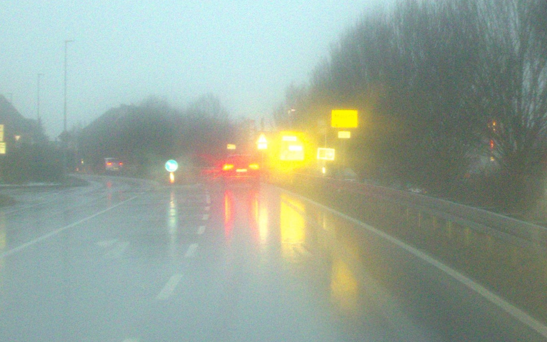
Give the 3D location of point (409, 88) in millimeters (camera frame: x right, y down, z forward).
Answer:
(4759, -2875, 48218)

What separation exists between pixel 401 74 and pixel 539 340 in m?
36.2

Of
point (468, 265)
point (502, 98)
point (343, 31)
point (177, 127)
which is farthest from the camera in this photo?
point (177, 127)

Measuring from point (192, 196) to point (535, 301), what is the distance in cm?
5630

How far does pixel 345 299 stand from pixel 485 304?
115ft

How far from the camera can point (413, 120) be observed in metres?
48.2

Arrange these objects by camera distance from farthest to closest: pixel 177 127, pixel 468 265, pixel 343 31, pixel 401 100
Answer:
1. pixel 177 127
2. pixel 343 31
3. pixel 401 100
4. pixel 468 265

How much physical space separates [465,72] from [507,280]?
18.3 metres

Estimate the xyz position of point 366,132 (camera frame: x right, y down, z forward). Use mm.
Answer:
(3263, -1345, 48404)

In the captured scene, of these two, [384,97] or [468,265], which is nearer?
[468,265]

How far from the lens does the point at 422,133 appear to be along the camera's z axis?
48191mm

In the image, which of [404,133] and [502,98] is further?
[404,133]

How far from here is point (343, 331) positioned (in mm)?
48266

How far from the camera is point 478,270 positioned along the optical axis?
1738 cm

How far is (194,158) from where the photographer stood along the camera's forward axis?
228ft

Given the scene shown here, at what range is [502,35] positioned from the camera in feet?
108

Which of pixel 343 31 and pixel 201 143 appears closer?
pixel 343 31

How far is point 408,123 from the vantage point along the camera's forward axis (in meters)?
43.8

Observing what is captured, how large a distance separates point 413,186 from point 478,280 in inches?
1260

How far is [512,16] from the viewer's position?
3216cm

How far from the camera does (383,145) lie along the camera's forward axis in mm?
48288

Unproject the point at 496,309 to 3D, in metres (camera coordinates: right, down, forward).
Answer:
(2.19, 1.35, 13.54)

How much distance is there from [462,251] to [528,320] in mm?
8170
